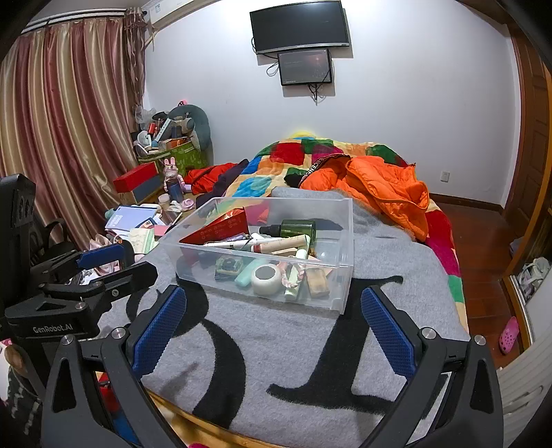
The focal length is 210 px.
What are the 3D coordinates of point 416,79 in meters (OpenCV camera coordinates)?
(1.116, -1.147, 1.042)

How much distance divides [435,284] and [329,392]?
21.3cm

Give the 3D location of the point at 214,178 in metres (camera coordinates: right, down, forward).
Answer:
(-0.353, -0.312, 1.262)

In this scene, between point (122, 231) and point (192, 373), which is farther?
point (122, 231)

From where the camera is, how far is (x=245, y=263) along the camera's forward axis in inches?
9.19

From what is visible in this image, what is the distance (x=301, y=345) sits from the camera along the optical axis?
196 millimetres

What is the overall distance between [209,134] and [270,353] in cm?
192.2

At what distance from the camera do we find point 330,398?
0.455 ft

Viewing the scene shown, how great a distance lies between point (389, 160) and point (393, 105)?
92.8 centimetres

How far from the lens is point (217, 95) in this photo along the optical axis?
5.314 ft

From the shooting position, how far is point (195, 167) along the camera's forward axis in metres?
1.835

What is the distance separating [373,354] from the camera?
0.173 metres

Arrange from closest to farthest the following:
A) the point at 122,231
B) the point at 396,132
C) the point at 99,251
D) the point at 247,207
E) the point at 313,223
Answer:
the point at 99,251
the point at 313,223
the point at 247,207
the point at 122,231
the point at 396,132

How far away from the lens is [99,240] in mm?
751

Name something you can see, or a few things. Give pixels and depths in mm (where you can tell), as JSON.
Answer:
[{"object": "clear plastic bin", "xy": [346, 241]}, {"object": "green bottle", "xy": [296, 227], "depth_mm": 333}, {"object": "red box", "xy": [220, 227], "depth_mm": 346}, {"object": "orange jacket", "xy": [383, 190], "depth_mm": 459}, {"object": "white tape roll", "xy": [265, 274], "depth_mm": 233}]

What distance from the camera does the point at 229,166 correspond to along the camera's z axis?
130.1 cm

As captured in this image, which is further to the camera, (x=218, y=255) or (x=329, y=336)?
(x=218, y=255)

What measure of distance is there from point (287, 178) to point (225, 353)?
0.671m
